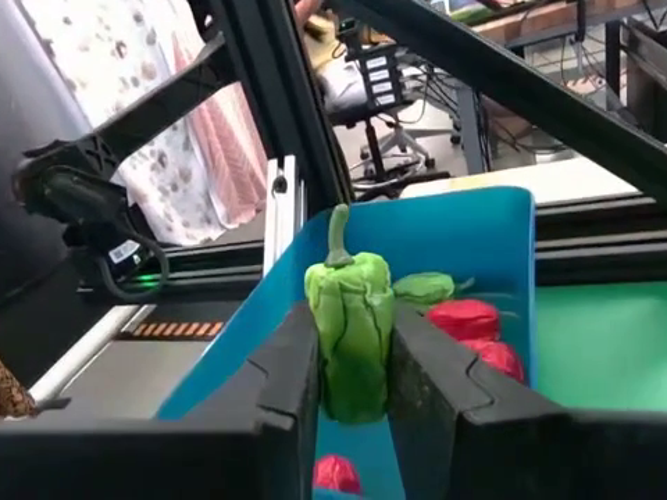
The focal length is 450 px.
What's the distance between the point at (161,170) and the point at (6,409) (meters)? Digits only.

1.3

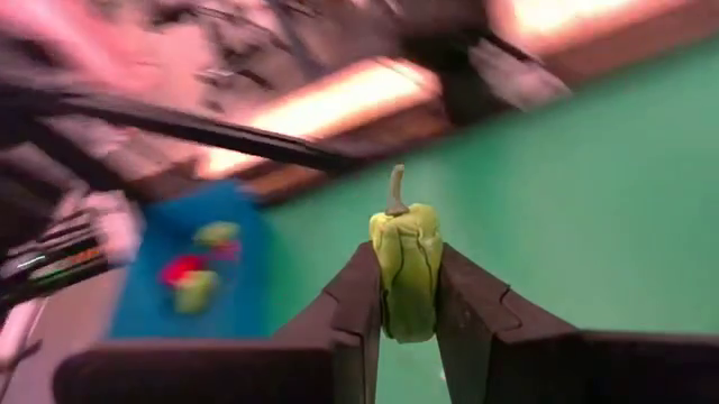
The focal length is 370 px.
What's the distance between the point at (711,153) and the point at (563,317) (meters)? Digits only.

0.2

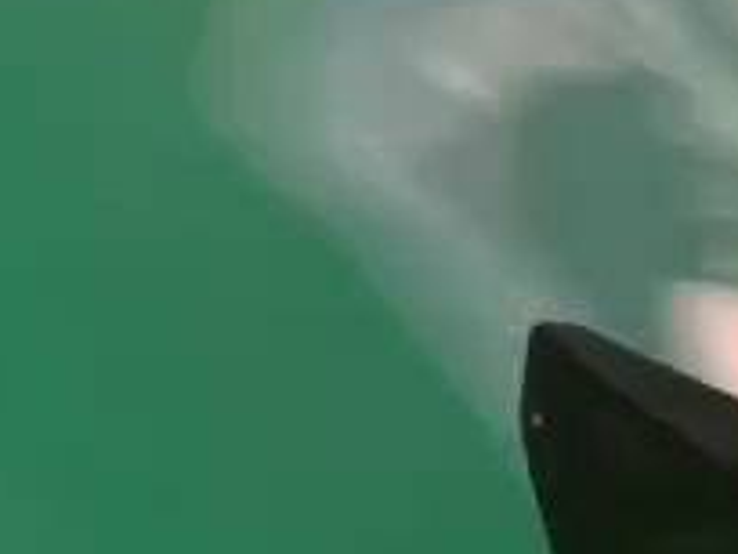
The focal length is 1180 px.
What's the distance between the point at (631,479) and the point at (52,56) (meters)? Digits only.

0.2

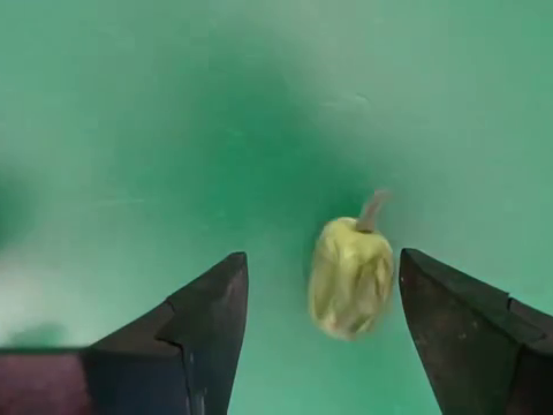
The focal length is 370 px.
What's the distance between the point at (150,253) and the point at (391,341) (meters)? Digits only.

0.1

